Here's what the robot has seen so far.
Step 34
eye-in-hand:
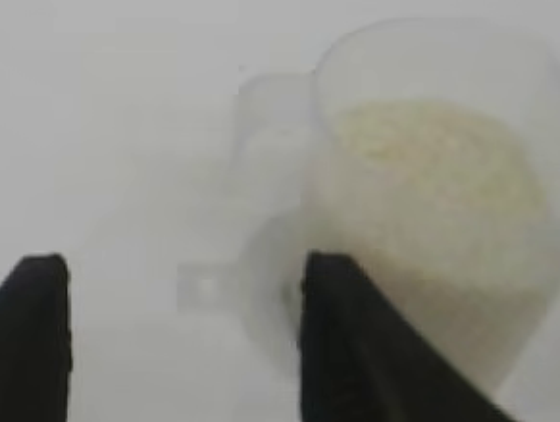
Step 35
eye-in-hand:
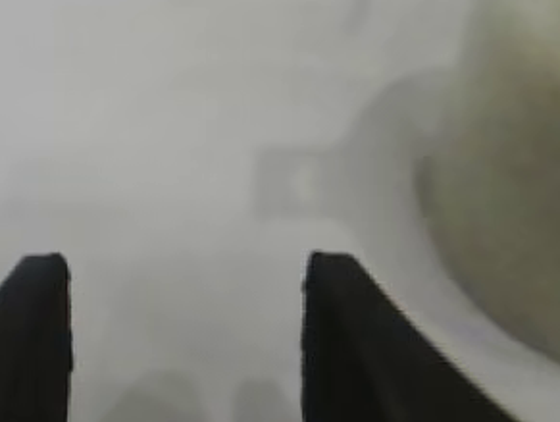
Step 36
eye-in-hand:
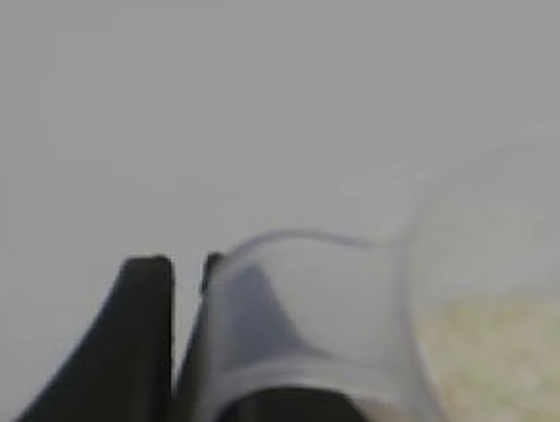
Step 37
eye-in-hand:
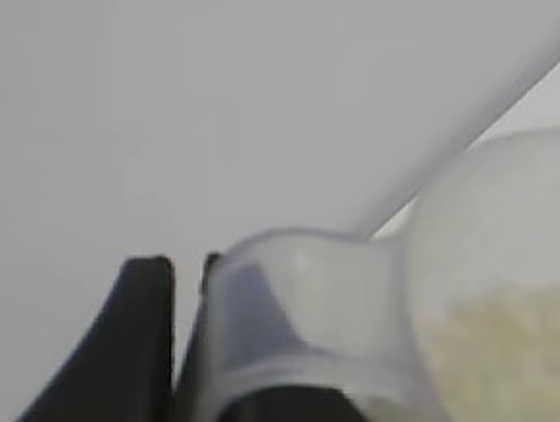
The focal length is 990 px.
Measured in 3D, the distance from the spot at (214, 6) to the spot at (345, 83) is 0.079 meters.
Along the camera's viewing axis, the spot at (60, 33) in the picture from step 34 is 0.372 meters out.
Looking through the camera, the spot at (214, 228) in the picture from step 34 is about 0.314 meters away.
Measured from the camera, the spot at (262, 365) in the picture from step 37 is 0.095 meters away.
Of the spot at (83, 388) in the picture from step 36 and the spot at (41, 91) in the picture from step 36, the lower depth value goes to the spot at (83, 388) in the picture from step 36.
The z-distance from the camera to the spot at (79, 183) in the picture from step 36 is 0.386 meters.
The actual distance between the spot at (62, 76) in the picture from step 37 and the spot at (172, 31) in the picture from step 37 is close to 0.050 meters.
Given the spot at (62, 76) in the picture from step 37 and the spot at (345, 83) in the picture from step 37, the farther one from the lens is the spot at (345, 83) in the picture from step 37.
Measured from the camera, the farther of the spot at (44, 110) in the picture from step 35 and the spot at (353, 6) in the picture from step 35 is the spot at (353, 6) in the picture from step 35.
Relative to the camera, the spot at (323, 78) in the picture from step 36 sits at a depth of 0.408 meters.
